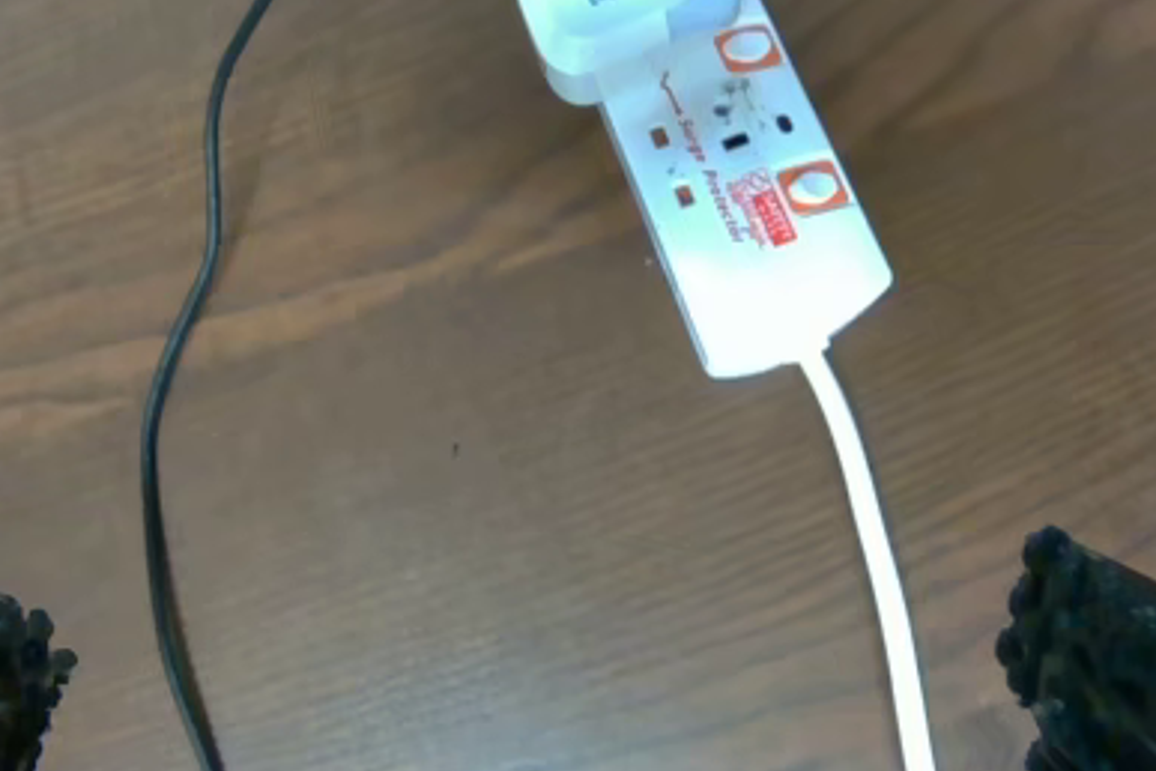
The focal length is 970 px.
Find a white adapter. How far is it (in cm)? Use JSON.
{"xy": [655, 34], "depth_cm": 30.5}
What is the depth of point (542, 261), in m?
0.35
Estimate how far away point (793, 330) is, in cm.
30.7
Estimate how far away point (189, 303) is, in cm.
36.2
